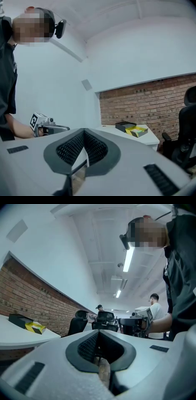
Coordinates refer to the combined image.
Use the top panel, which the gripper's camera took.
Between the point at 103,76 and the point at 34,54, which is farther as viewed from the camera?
the point at 103,76

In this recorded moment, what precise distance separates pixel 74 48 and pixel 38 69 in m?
0.995

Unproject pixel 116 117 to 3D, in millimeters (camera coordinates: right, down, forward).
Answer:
(358, 372, 1182)

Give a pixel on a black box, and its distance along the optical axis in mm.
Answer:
(123, 125), 871 mm

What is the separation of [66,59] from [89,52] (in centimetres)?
89.1

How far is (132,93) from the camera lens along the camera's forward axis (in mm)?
1115

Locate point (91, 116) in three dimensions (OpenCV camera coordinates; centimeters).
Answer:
(-11.1, 34.5, 114.6)

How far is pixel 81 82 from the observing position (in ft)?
3.971

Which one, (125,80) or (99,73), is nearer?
(125,80)

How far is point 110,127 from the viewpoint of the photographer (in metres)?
1.027

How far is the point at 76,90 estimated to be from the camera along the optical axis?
3.435 feet

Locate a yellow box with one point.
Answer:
(136, 130)

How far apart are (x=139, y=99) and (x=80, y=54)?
1557mm

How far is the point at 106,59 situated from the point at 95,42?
0.829m

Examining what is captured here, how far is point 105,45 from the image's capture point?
4.382 ft

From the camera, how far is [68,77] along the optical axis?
920 millimetres

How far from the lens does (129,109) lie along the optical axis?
1102 mm

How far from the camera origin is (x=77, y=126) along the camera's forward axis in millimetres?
901

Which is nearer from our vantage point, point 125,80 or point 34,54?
point 34,54
